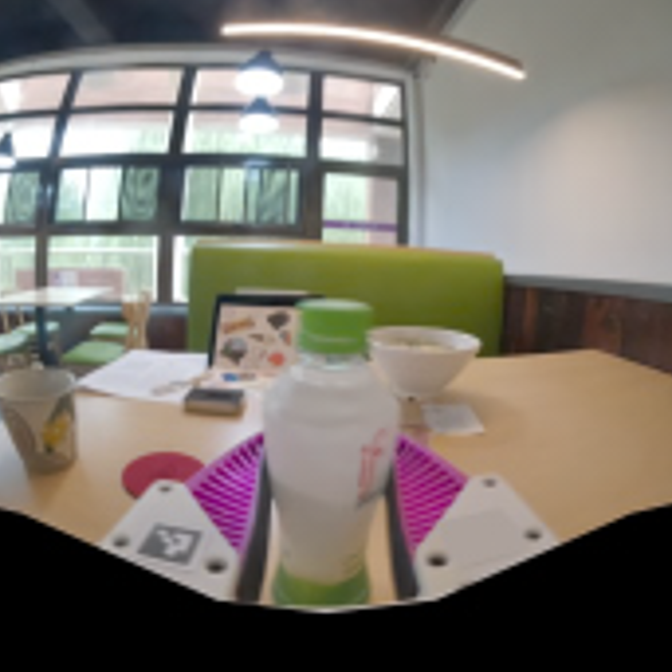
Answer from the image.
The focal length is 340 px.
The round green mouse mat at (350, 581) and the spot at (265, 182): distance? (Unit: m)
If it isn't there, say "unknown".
unknown
Tell me how far it is between the light wooden table at (595, 434) and the spot at (528, 277). (Unit: m)
If it isn't there, say "unknown".
1.02
Find a white bowl. Give the pixel, then the depth in m. If it isn't there, say "unknown".
(422, 359), 0.47 m
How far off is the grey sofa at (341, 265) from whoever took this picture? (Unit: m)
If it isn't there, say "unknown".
unknown
